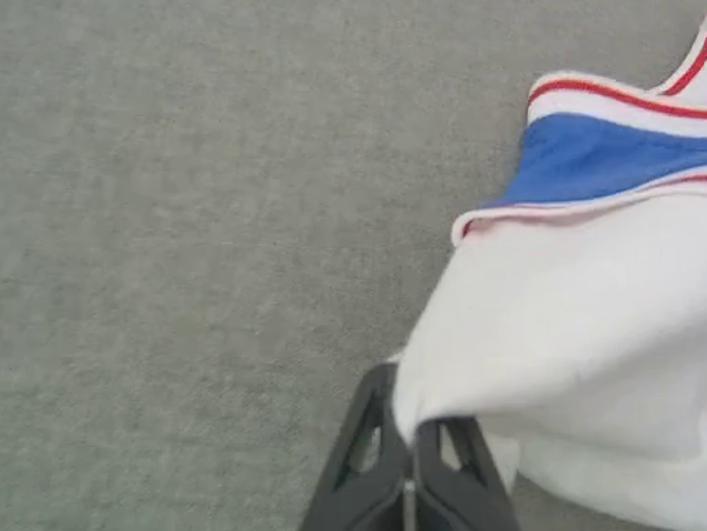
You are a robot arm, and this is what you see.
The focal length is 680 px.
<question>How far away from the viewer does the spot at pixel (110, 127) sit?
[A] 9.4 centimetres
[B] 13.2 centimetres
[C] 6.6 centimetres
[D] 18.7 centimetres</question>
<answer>D</answer>
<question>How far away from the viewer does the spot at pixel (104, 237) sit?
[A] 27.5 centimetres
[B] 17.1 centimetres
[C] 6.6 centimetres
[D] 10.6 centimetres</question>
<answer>B</answer>
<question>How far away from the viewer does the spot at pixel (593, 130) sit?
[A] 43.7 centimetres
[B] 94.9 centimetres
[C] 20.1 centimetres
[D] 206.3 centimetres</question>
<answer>C</answer>
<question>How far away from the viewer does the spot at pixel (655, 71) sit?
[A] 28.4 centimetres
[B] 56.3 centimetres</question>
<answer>A</answer>
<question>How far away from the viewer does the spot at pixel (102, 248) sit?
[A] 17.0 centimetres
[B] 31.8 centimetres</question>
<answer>A</answer>
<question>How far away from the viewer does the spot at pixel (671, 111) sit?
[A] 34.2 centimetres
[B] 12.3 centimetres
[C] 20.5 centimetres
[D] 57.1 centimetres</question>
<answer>C</answer>
